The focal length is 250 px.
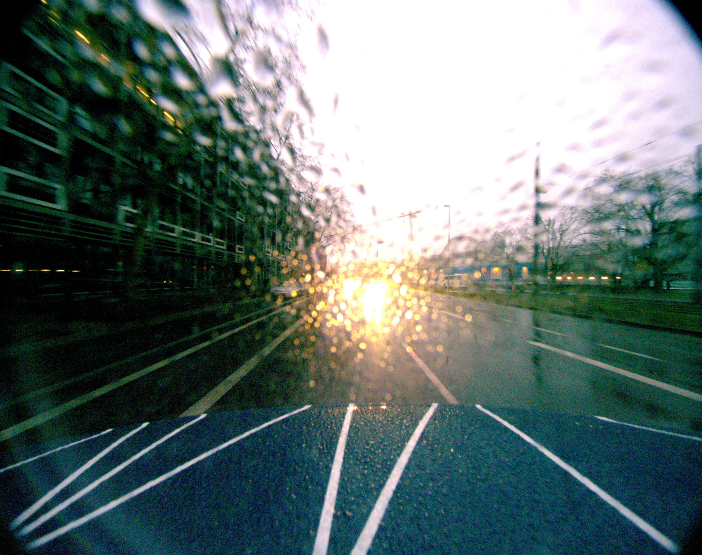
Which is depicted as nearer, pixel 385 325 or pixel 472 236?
pixel 385 325

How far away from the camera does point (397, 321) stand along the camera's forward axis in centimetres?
1031

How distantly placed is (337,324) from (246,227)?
26717 millimetres

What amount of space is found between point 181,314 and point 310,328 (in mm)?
6416

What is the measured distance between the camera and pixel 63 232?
1133cm

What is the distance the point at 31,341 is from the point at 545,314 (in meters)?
17.1

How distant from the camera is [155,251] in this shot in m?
16.5

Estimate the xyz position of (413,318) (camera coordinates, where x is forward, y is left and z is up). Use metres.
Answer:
(10.86, -2.68, -1.70)

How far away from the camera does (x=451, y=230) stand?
79.6ft

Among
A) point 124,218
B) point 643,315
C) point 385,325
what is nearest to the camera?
point 385,325

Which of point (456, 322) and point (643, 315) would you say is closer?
point (456, 322)

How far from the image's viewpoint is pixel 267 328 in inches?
337

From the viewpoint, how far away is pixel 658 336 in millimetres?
7015

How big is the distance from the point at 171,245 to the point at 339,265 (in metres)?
46.7

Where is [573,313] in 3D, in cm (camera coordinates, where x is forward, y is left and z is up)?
(1114, -1000, -150)

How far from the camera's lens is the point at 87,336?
267 inches

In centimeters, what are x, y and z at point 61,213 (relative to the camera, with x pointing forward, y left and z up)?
(1205, 1423, 328)

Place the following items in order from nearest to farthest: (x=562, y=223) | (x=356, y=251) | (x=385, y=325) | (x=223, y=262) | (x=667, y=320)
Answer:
(x=385, y=325) < (x=667, y=320) < (x=223, y=262) < (x=356, y=251) < (x=562, y=223)

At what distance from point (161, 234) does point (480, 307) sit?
2541 cm

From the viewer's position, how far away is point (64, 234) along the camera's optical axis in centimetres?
1135

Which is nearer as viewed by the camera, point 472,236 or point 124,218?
point 124,218

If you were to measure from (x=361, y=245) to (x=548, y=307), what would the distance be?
3016 cm

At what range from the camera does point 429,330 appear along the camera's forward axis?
844 centimetres
